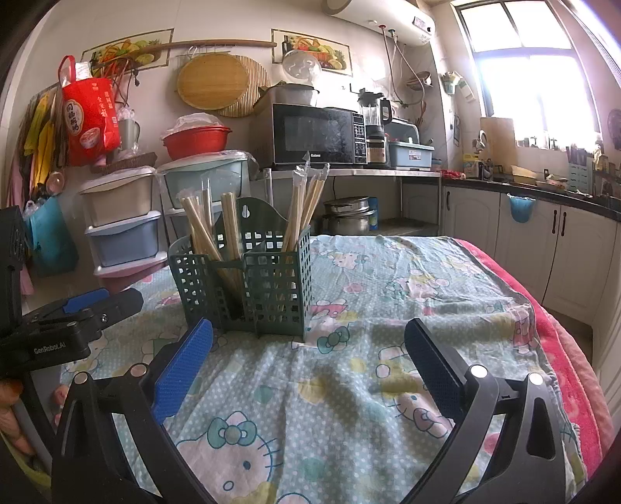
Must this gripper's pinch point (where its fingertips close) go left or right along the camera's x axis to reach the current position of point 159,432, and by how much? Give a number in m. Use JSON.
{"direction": "left", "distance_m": 0.041}

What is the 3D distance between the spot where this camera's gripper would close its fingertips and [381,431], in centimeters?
11.2

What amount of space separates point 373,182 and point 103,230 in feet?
5.103

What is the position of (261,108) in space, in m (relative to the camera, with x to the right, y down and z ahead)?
(-0.213, -0.658, 0.914)

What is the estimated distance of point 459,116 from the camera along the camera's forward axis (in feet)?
4.775

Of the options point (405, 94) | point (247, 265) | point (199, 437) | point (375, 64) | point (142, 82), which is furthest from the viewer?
point (405, 94)

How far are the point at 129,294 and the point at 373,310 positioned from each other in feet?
0.926

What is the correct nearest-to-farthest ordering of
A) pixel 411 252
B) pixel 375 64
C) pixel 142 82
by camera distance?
pixel 411 252 → pixel 142 82 → pixel 375 64

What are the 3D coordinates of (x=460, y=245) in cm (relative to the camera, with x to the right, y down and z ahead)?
(40.2, -2.4, 53.7)

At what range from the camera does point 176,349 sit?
7.9 cm

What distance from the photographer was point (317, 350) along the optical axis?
244 millimetres

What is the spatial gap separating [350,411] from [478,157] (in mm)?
1950

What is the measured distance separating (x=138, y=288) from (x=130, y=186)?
476 mm

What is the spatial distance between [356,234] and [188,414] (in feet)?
3.380

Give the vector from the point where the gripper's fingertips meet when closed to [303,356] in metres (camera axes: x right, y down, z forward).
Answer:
(-0.006, 0.071, 0.107)

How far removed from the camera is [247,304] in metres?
0.268

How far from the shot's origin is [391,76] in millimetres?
1349

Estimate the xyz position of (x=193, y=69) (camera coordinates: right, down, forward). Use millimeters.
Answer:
(-579, -931, 820)

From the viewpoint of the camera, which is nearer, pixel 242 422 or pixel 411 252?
pixel 242 422

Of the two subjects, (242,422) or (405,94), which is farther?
(405,94)

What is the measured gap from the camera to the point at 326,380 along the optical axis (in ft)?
0.658

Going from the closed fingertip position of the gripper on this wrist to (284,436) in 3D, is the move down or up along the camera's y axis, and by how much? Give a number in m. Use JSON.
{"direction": "down", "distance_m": 0.102}

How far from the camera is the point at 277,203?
1.256 metres

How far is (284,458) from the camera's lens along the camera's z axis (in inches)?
4.79

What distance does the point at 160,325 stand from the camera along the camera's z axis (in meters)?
0.291

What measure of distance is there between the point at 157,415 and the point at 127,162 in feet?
3.083

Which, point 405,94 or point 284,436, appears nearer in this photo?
point 284,436
